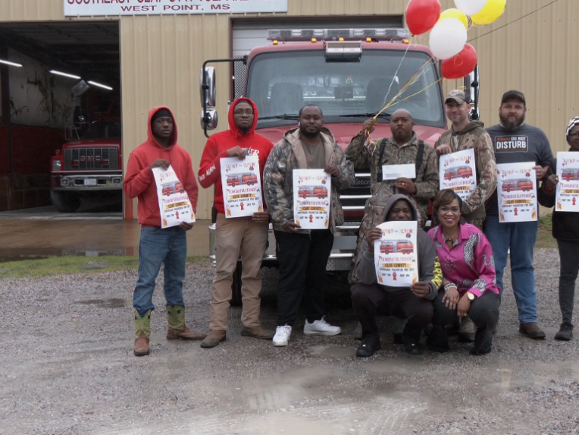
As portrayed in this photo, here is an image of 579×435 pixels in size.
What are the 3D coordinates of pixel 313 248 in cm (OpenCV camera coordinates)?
(19, 25, 575)

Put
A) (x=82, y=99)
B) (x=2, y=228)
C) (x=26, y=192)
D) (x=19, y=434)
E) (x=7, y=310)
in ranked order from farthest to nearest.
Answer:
1. (x=82, y=99)
2. (x=26, y=192)
3. (x=2, y=228)
4. (x=7, y=310)
5. (x=19, y=434)

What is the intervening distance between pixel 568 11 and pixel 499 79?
1819 mm

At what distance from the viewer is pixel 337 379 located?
4.77 meters

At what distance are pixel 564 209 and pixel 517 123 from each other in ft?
2.50

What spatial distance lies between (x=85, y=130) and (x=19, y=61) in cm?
413

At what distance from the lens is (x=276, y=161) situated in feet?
18.4

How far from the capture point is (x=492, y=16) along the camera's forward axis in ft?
20.3

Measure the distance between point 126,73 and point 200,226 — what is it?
3452 millimetres

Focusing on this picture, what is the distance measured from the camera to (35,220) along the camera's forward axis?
15.2 m

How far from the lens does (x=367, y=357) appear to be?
5.29 m

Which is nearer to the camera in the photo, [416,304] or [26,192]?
[416,304]

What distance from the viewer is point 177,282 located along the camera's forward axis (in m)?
5.77

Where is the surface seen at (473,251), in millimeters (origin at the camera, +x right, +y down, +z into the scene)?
(1349, 250, 5241)

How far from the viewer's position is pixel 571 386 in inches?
178

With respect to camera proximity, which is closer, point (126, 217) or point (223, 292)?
point (223, 292)

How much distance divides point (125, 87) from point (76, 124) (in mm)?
3595

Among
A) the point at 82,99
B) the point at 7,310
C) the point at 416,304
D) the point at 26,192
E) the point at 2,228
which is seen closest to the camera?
the point at 416,304

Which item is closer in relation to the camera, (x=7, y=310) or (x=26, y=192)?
(x=7, y=310)

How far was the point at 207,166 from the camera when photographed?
5.69 m

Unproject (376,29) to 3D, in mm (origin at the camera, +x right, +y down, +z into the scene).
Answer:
(903, -1947, 7456)

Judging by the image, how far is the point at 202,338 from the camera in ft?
19.3

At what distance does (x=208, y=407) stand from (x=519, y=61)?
11.4m
